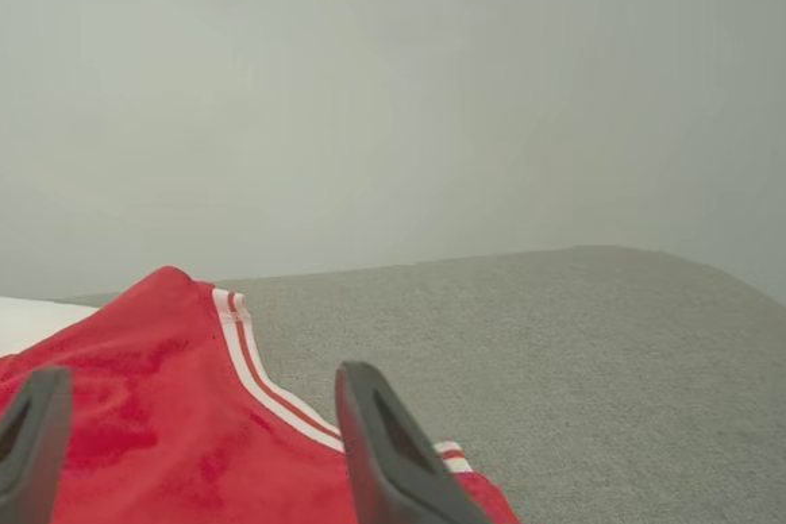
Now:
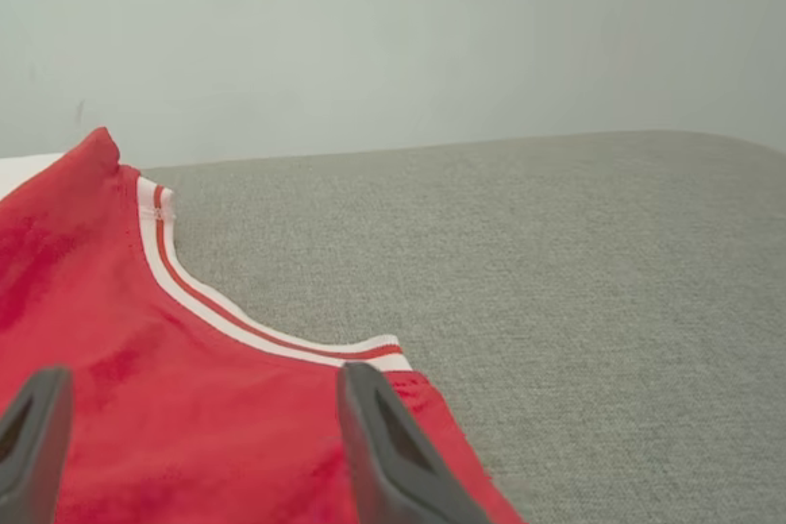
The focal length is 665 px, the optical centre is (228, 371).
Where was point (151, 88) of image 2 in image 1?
[137, 212]
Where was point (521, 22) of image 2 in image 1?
[471, 149]
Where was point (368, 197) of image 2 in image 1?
[332, 323]
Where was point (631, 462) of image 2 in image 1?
out of view
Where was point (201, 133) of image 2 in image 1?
[183, 250]
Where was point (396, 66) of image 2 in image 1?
[360, 190]
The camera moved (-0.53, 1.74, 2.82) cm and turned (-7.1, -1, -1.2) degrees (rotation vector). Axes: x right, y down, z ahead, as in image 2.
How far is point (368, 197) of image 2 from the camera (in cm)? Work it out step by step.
In image 1: (332, 323)
Lens distortion: small
Without the rotation = (332, 323) rotated by (7.1, 1, 1.2) degrees = (348, 241)
Shift in y = 241 - 197 = 44 px
Pixels from centre = 241 - 371 = -130 px
Depth = (focal length * move down - pixels from centre * move ahead) / shift = (665 * 1.74 - (-130) * 2.82) / 44 = (1157.1 - (-366.6)) / 44 = 1523.7 / 44 = 34.6 cm
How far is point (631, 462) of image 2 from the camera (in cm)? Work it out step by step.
In image 1: out of view, so can't triangulate
Depth ~ 18.8 cm
